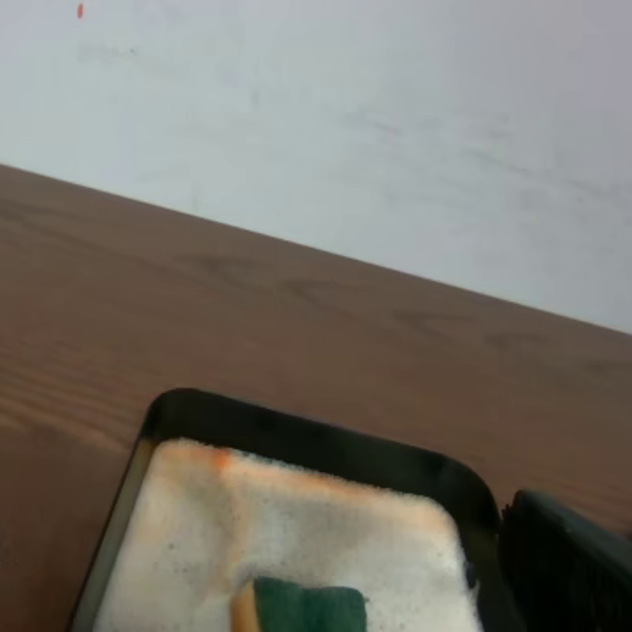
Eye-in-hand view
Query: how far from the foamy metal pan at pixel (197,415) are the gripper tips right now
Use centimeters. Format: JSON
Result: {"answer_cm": 22.2}
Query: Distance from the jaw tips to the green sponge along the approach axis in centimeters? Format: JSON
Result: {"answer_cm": 8.2}
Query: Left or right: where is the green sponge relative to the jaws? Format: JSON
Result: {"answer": "right"}
